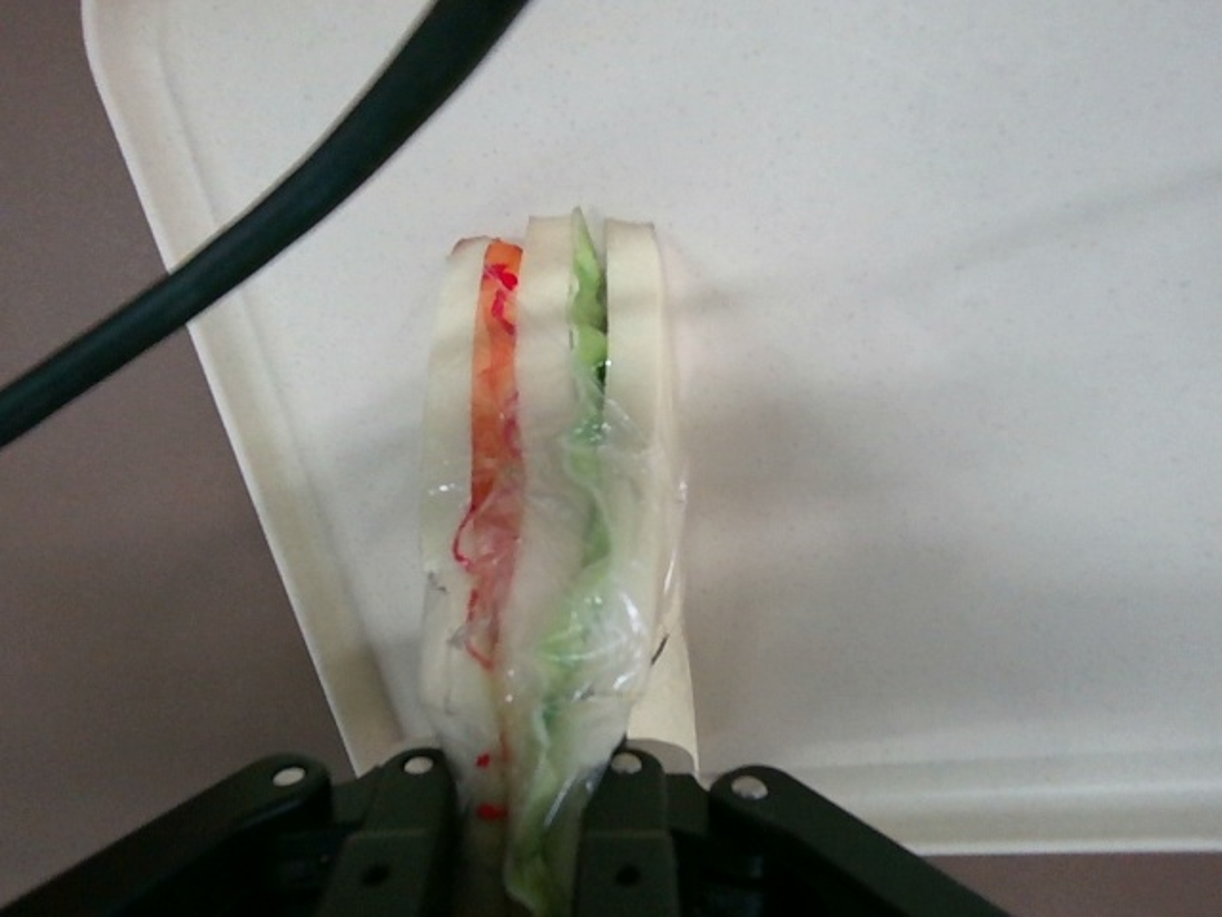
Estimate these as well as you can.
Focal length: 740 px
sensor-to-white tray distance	16.0 cm
